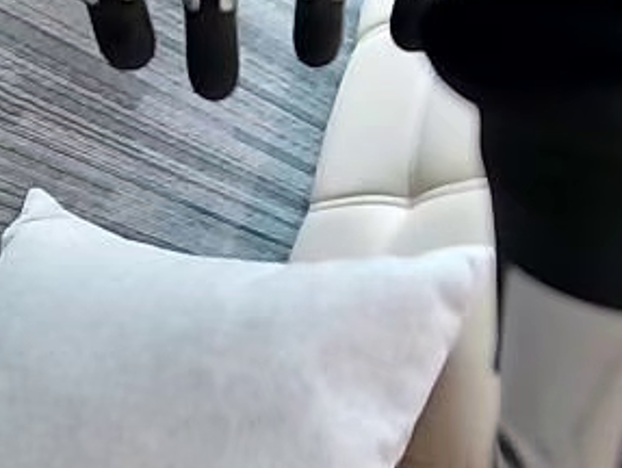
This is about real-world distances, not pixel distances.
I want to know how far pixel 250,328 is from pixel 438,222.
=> 17 centimetres
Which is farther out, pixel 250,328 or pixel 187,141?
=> pixel 187,141
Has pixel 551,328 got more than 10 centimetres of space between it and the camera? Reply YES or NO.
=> NO
